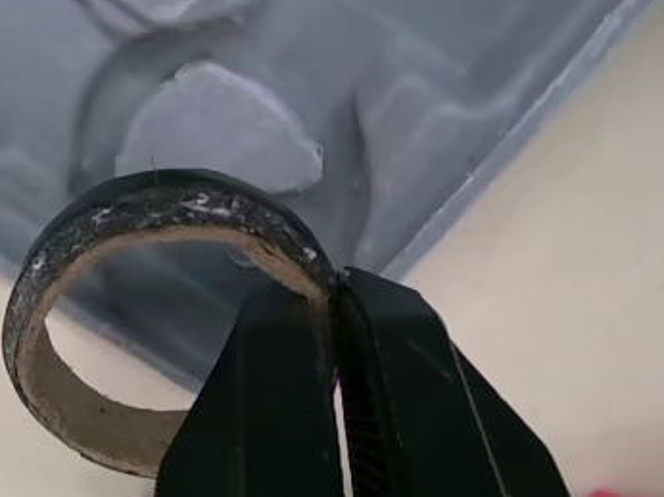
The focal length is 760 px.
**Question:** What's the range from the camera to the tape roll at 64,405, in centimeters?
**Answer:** about 9.6 centimeters

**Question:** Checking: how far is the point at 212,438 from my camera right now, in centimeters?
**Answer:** about 6.7 centimeters

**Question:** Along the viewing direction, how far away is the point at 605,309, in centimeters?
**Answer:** about 13.5 centimeters

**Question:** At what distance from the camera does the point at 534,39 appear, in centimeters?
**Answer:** about 10.7 centimeters

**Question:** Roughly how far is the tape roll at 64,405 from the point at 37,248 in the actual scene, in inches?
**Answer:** about 0.9 inches

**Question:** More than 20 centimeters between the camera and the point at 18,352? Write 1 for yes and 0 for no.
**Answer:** 0

